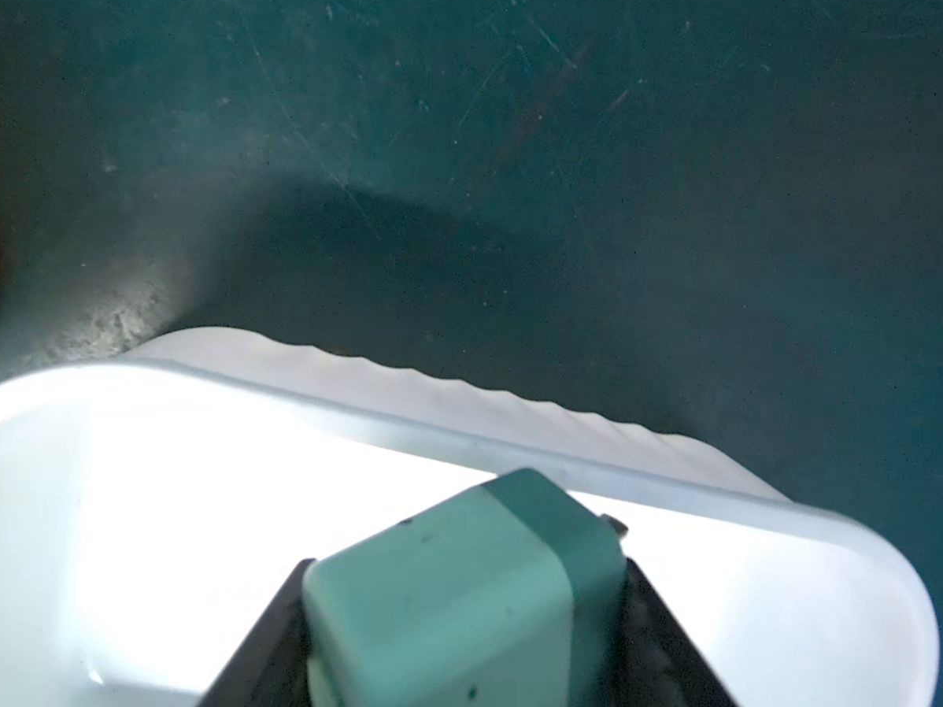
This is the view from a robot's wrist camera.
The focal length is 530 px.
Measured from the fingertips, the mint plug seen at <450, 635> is 2.7 cm away.
